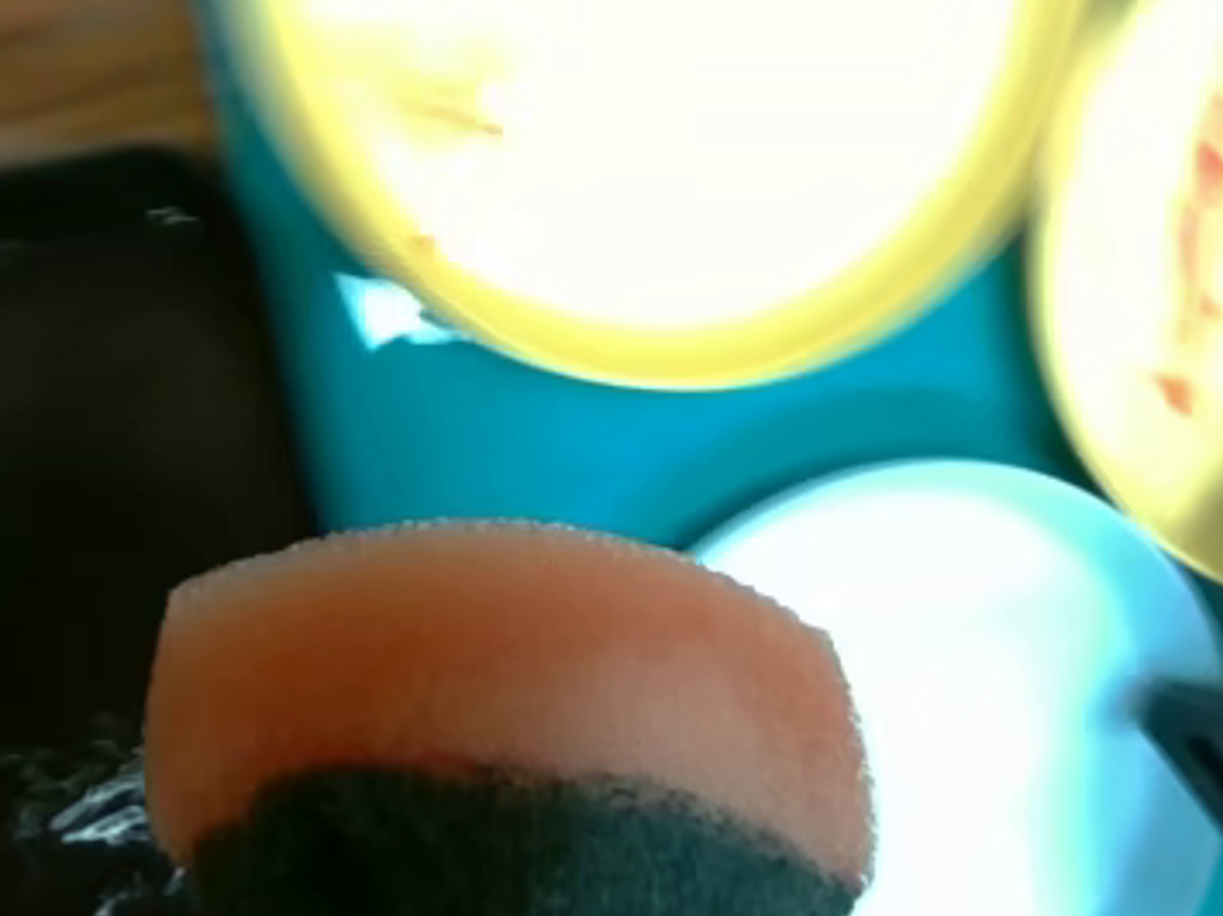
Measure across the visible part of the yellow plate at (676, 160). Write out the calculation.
Actual size ≈ 16.7 cm
Edges: (297, 173), (1024, 173)
Size in the image = 1024 - 297 = 727 px
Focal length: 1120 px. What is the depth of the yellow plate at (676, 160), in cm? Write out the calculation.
Depth = focal length × actual size / size in the image = 1120 × 16.7 / 727 = 25.7 cm
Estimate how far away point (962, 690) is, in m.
0.298
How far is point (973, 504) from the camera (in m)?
0.286
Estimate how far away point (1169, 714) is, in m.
0.298
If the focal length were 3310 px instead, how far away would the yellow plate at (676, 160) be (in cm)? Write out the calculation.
Depth = focal length × actual size / size in the image = 3310 × 16.7 / 727 = 76.0 cm
